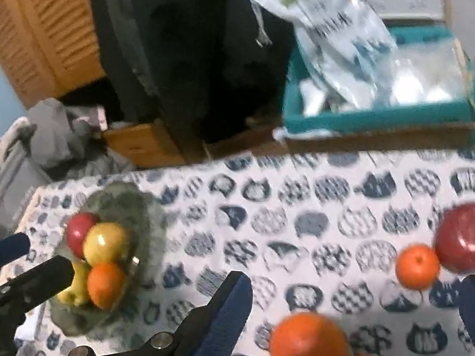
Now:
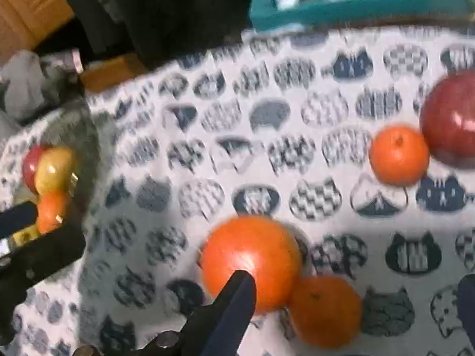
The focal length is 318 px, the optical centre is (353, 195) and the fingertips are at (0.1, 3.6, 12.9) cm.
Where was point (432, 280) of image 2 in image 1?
out of view
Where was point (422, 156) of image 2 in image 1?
[434, 268]
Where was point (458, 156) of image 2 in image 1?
[461, 268]
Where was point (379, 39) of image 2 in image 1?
[400, 162]
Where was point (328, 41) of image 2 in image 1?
[359, 162]
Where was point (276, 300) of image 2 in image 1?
out of view
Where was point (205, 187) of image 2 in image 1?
[259, 282]
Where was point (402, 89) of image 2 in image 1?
[419, 208]
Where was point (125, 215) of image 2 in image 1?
[186, 298]
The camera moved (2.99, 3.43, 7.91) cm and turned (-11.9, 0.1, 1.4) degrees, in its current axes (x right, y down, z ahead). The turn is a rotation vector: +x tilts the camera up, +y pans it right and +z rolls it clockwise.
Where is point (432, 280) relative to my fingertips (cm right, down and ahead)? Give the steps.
In image 1: out of view, so can't triangulate
Estimated depth ~ 20.9 cm
Right of the camera ~ 5.4 cm
Down from the camera ~ 5.8 cm
From the fingertips = (right, down, depth) - fingertips = (5.4, 5.8, 20.9) - (0.1, 3.6, 12.9) = (5.3, 2.2, 8.0) cm
Between the fingers? no
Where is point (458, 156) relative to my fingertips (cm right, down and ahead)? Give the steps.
In image 1: (461, 268)
Lens distortion: too large to triangulate
Estimated depth ~ 20.9 cm
Right of the camera ~ 7.2 cm
Down from the camera ~ -2.7 cm
From the fingertips = (right, down, depth) - fingertips = (7.2, -2.7, 20.9) - (0.1, 3.6, 12.9) = (7.1, -6.3, 8.0) cm
Between the fingers? no
